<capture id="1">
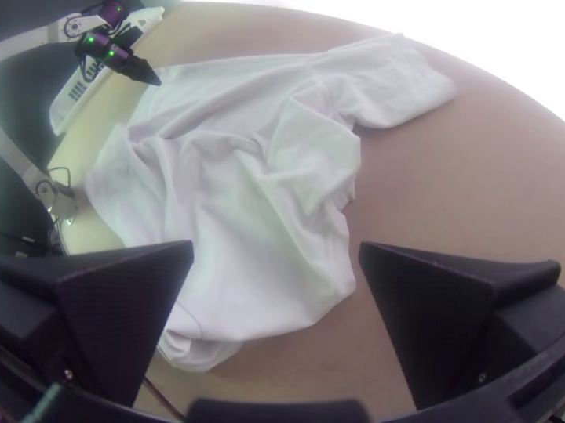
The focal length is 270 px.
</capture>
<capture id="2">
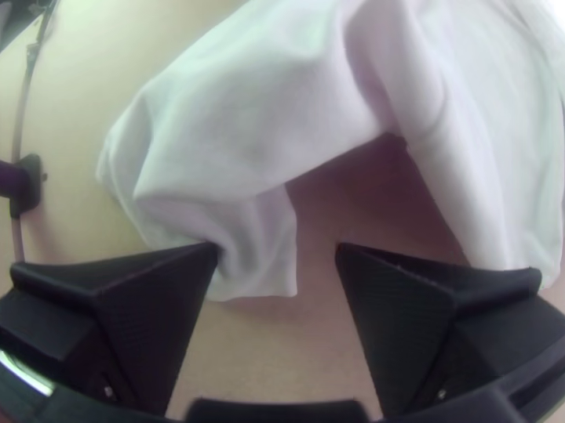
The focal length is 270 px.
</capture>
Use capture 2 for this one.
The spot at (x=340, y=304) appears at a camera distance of 0.139 m.
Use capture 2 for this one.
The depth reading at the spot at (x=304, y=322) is 0.139 m.
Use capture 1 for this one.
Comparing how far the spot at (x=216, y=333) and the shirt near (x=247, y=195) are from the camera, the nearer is the spot at (x=216, y=333).
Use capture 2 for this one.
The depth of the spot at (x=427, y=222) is 0.141 m.
